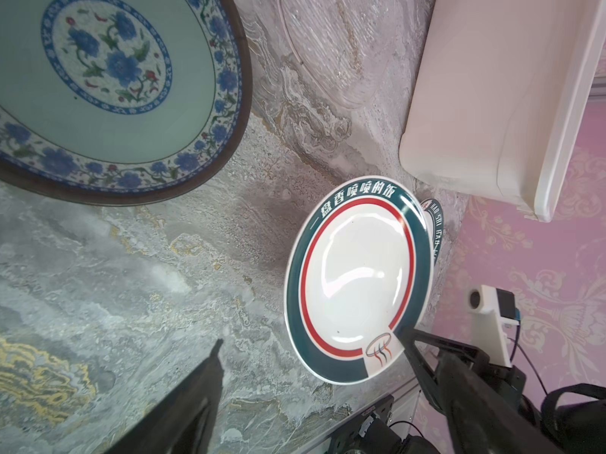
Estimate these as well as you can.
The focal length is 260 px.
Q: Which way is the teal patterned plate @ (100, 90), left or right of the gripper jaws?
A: The teal patterned plate @ (100, 90)? left.
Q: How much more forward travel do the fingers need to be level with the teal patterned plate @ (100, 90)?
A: The teal patterned plate @ (100, 90): 0.094m.
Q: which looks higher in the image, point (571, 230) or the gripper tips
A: Point (571, 230) is higher in the image.
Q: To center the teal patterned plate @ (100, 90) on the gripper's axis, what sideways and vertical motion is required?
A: You'd move 0.123m left and 0.086m up.
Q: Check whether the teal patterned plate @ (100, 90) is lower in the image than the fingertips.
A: No.
